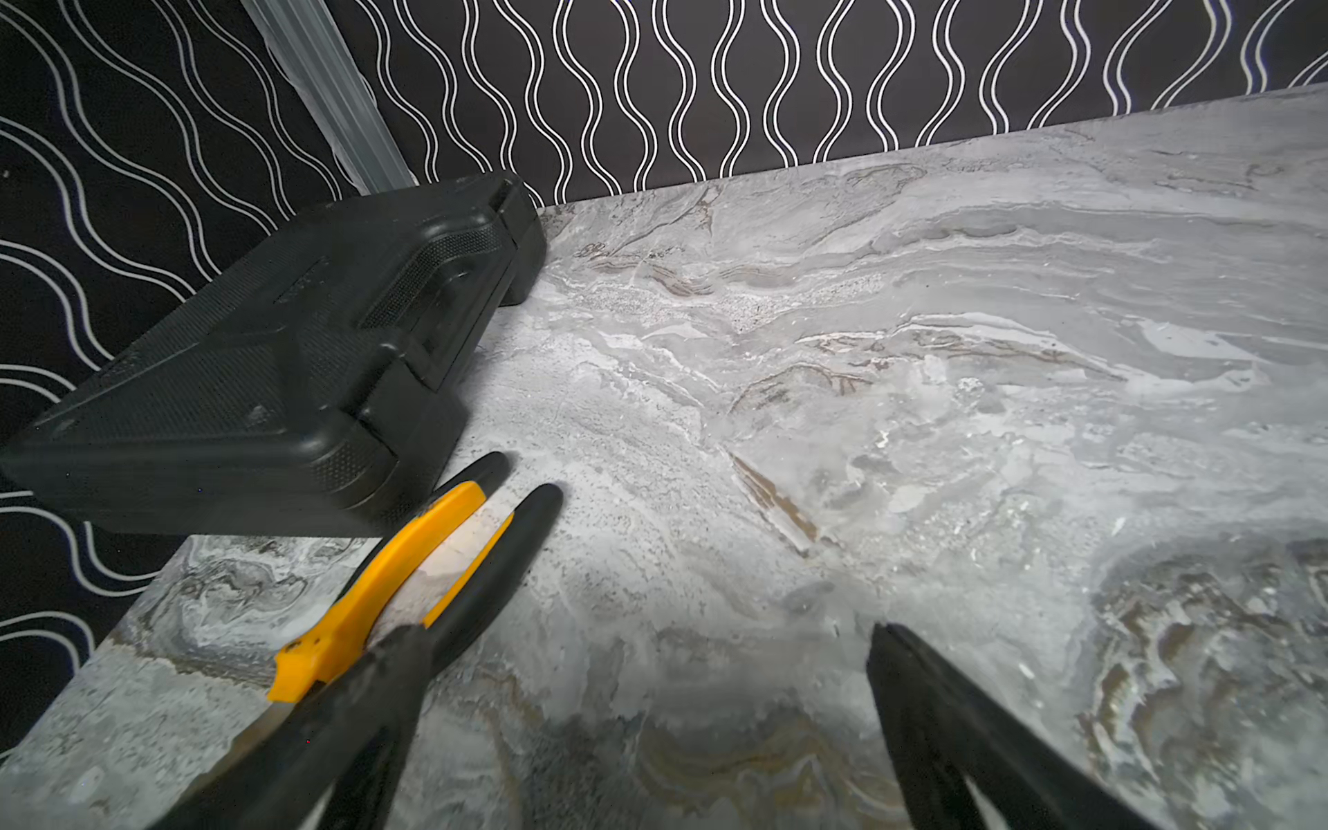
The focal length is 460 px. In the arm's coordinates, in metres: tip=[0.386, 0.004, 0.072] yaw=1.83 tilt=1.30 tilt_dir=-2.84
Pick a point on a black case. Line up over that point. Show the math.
Black case: pixel (286, 359)
Spot straight below the gripper: (693, 742)
Offset right in the picture ~ -0.174 m
Offset up in the picture ~ 0.133 m
Picture right, in the arm's axes = (cos(yaw), sin(yaw)) = (cos(1.83), sin(1.83)) = (-0.256, 0.967)
Picture up, in the arm's axes = (-sin(yaw), cos(yaw)) = (-0.967, -0.256)
Move = offset right * picture right + offset up * picture up = -0.174 * (-0.256, 0.967) + 0.133 * (-0.967, -0.256) = (-0.084, -0.202) m
Goal = tip + move = (0.386, 0.004) + (-0.084, -0.202) = (0.302, -0.198) m
Length of the move = sqrt((-0.084)**2 + (-0.202)**2) = 0.219 m
Lined up before moving (within 0.02 m)? 0.219 >= 0.02, so no
